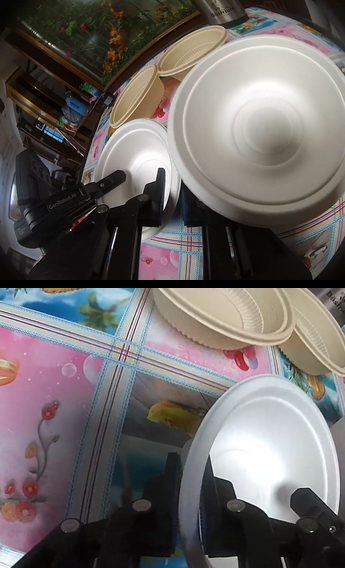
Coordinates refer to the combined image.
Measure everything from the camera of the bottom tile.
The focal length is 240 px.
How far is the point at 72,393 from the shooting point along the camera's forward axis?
0.129 m

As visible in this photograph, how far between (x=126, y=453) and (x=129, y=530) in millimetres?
65

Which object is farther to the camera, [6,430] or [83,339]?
[83,339]

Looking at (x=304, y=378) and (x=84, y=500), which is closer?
(x=84, y=500)

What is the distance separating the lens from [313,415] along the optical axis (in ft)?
0.458

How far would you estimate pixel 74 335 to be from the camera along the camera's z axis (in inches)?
5.52

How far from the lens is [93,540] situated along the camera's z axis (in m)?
0.074

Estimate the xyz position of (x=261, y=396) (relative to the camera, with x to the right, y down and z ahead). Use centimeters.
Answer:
(5.2, -1.8, 13.1)

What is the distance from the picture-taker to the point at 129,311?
16.5 cm

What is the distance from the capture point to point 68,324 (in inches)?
5.55

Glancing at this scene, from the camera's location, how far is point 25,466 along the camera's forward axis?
0.107 meters

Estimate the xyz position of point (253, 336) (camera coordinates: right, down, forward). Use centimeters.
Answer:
(5.3, -5.9, 13.8)

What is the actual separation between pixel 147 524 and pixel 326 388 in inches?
11.09

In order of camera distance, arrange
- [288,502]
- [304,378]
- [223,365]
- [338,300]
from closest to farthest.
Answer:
[288,502]
[223,365]
[304,378]
[338,300]

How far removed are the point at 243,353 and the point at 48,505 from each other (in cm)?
19.5

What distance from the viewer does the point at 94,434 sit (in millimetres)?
128

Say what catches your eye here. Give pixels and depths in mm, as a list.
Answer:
- desk [11,384]: 115 mm
- small bowl [317,330]: 266 mm
- big bowl [214,292]: 212 mm
- white plate [268,441]: 153 mm

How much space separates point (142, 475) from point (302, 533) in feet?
0.295
